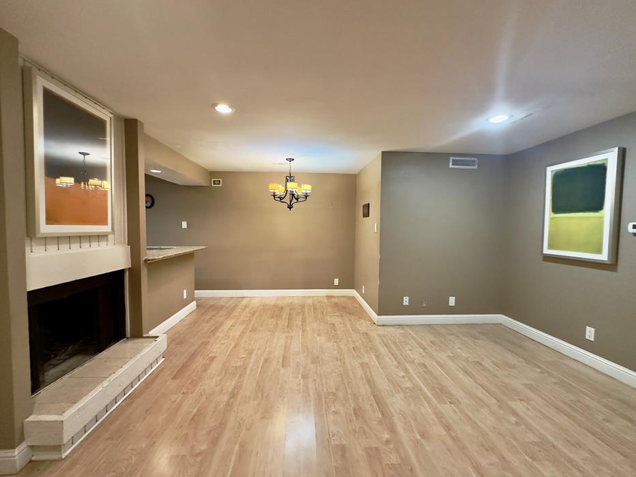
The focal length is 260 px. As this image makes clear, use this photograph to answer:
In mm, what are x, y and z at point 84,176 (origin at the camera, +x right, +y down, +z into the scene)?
(-1980, -529, 2199)

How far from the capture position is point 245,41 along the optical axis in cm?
152

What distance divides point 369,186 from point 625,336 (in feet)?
11.3

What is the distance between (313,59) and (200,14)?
26.2 inches

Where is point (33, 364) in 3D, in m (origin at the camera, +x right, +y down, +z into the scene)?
(-2.08, 0.92, 1.89)

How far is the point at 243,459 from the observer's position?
161 cm

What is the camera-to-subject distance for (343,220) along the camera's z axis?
5.58 meters

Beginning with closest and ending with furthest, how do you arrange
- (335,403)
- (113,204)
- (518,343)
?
(335,403) < (113,204) < (518,343)

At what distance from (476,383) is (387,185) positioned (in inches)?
104

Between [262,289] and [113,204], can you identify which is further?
[262,289]

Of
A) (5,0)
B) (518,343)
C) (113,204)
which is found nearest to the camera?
(5,0)

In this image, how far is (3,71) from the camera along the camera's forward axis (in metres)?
1.47

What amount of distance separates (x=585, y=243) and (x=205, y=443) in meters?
4.04

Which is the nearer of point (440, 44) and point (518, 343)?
point (440, 44)

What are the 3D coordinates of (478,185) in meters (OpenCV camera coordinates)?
(2.44, -0.80, 3.98)

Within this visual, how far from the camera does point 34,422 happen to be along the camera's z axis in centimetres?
157

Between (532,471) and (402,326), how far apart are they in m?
2.38

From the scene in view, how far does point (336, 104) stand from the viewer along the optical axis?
90.0 inches

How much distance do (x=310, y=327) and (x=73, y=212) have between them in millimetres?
2983

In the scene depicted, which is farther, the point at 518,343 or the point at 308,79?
the point at 518,343

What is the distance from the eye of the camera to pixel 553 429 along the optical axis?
1893mm

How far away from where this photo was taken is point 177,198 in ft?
17.3

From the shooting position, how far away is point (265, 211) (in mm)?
5463
